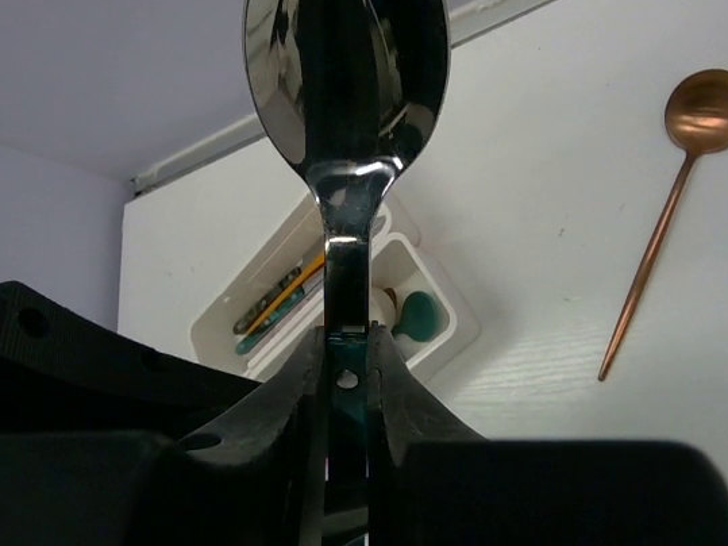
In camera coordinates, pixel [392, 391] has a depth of 96 millimeters.
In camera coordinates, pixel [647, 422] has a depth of 340 millimeters.
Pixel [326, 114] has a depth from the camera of 120 millimeters.
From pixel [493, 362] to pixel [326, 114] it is 330 millimeters.
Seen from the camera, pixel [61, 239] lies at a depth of 762 millimeters.
